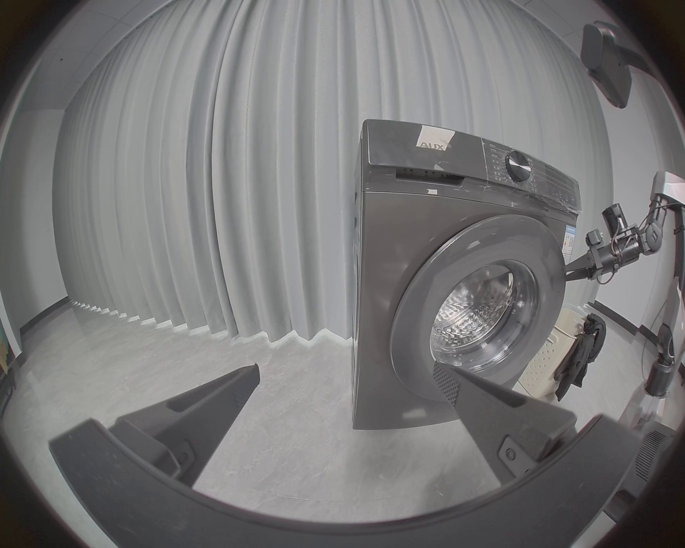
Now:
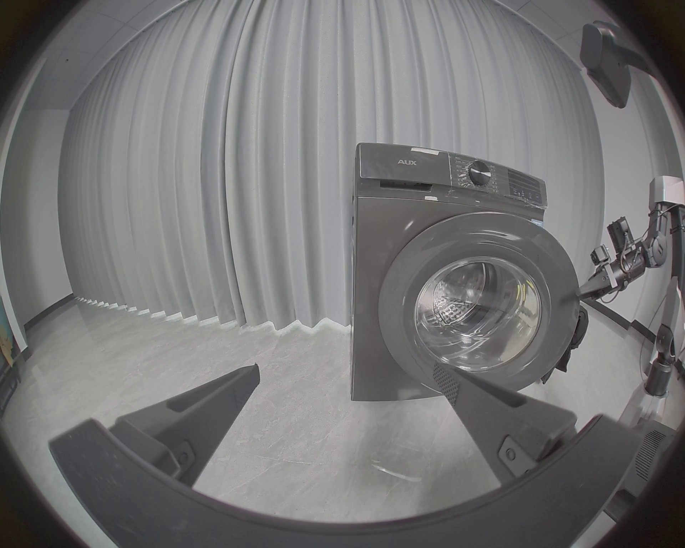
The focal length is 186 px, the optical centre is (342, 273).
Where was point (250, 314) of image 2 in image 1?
[242, 324]
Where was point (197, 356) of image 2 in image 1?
[185, 371]
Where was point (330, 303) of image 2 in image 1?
[330, 314]
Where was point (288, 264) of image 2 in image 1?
[282, 271]
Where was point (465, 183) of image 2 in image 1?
[502, 177]
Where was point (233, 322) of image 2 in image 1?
[225, 332]
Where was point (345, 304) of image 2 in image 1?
[346, 315]
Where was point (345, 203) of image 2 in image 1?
[346, 202]
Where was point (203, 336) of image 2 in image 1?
[193, 347]
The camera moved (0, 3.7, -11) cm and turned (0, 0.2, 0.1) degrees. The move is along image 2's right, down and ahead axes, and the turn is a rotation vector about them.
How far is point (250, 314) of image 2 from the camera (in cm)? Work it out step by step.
Same point in image 1: (242, 324)
Lens distortion: too large to triangulate
Depth by eye ≈ 104.3 cm
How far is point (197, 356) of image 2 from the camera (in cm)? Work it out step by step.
Same point in image 1: (185, 371)
Lens distortion: too large to triangulate
Depth by eye ≈ 78.7 cm
